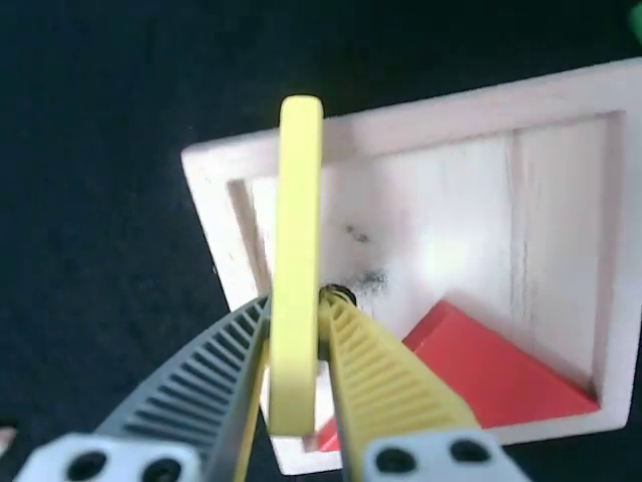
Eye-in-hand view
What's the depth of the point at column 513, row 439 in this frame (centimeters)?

15.3

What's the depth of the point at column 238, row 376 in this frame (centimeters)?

9.3

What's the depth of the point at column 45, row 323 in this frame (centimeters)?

14.4

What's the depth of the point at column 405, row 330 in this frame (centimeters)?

14.2

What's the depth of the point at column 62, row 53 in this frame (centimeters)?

11.3

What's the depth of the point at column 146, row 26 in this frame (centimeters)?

10.9

